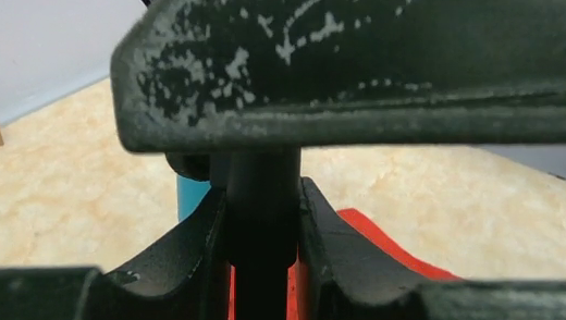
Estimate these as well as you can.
How far away does the small black tripod stem at column 263, row 193 sit from the point where this was shot in centimetres?
11.5 centimetres
How far is the small black tripod stem at column 263, row 193 to point column 396, row 8 in centimetres?
7.1 centimetres
Report the depth value at point column 468, row 259. (in centimetres)
48.9 centimetres
What's the difference between how far point column 118, row 147 is and how far point column 226, row 181 is from the camera in centimetres?
46.5 centimetres
